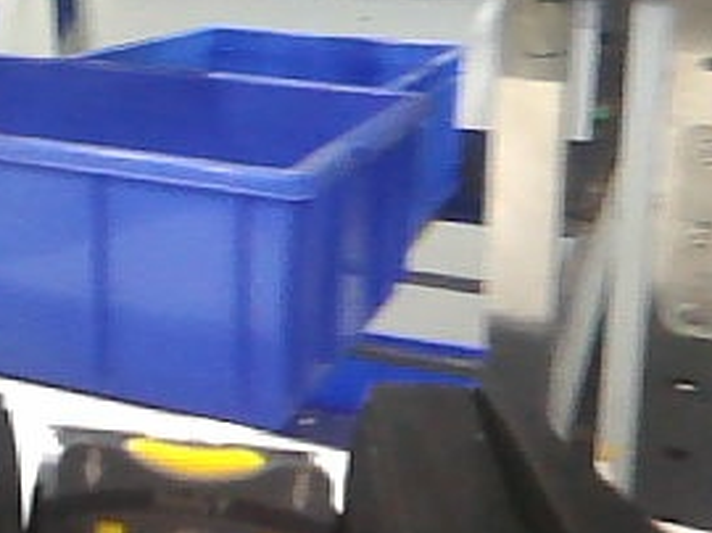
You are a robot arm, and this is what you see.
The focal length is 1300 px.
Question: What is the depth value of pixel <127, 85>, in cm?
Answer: about 114.6 centimeters

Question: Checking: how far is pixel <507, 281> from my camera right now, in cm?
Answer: about 76.7 centimeters

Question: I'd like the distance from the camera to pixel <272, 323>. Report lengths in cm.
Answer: about 81.6 centimeters

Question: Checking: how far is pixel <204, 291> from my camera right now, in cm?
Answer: about 82.2 centimeters

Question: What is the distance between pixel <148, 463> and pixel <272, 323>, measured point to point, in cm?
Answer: about 70.4 centimeters

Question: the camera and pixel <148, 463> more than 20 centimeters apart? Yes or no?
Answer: no

